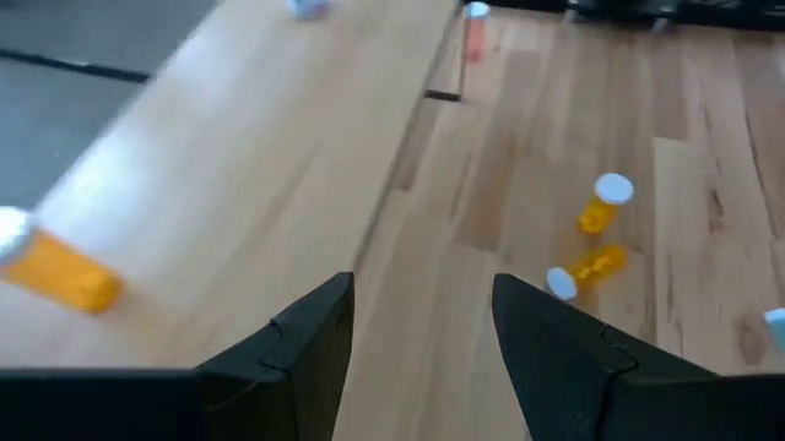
Okay, so there's the white cap at pixel (615, 189). Is the orange bottle at pixel (44, 267) farther from the camera than that, or closer?
Answer:
Closer
Which direction, right or left, gets the white cap at pixel (615, 189) over to the orange bottle at pixel (44, 267)?
Answer:
Left
Relative to where the white cap at pixel (615, 189) is in the frame, is the orange bottle at pixel (44, 267) up or down?
Answer:
Down
